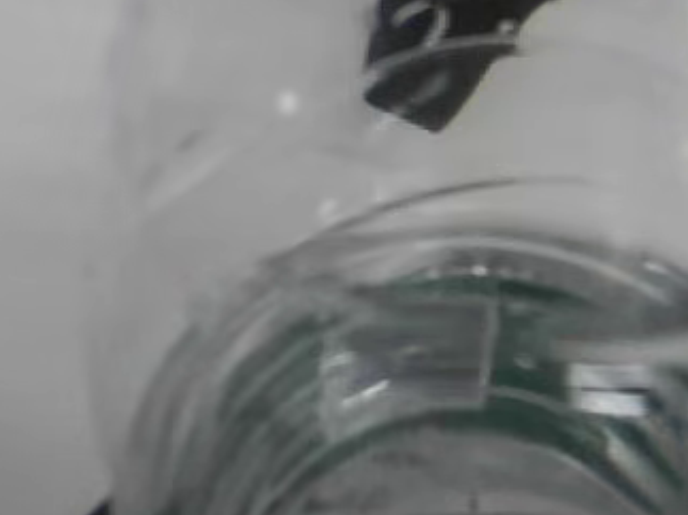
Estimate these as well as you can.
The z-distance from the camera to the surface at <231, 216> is 268 millimetres.
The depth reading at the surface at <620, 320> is 220 millimetres.
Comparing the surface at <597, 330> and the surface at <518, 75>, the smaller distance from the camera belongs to the surface at <597, 330>.
